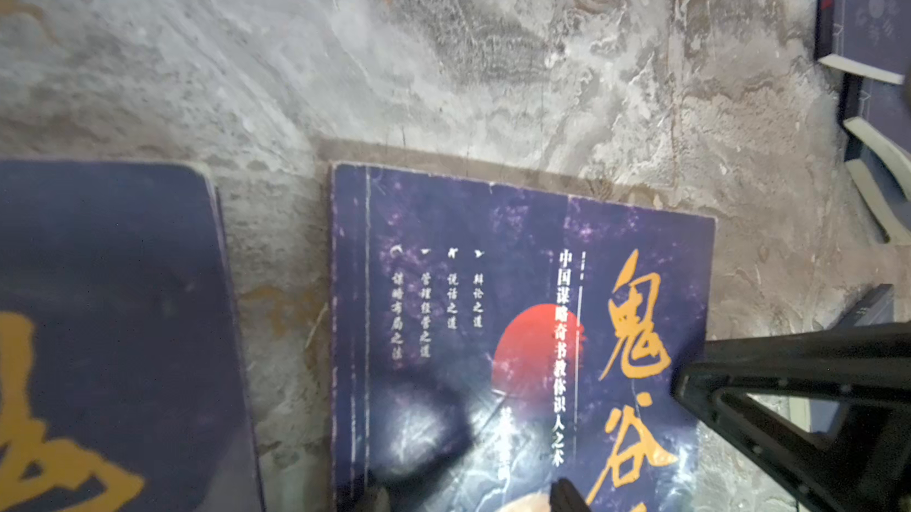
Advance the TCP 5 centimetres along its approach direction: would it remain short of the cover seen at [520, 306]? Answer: no
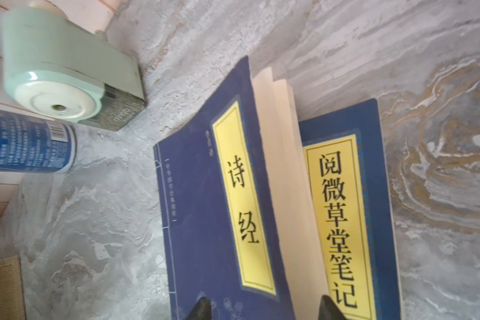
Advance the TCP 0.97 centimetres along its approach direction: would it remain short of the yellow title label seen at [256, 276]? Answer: yes
